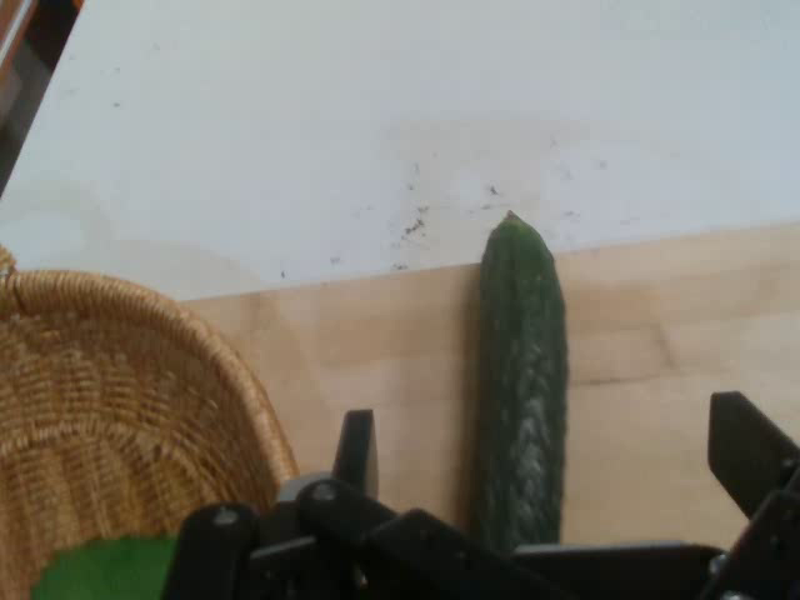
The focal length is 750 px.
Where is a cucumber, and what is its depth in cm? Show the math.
Position in the image: (520, 436)
Edges: (480, 382), (567, 385)
Size in pixels = √((567 - 480)² + (385 - 382)²) = 87 px
Actual size ≈ 3.6 cm
Depth = focal length · actual size / size in pixels = 750 · 3.6 / 87 = 31.0 cm
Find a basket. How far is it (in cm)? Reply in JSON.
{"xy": [138, 421], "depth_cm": 34.6}
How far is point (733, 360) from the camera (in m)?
0.34
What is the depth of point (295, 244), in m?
0.42
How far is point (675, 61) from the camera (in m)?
0.45
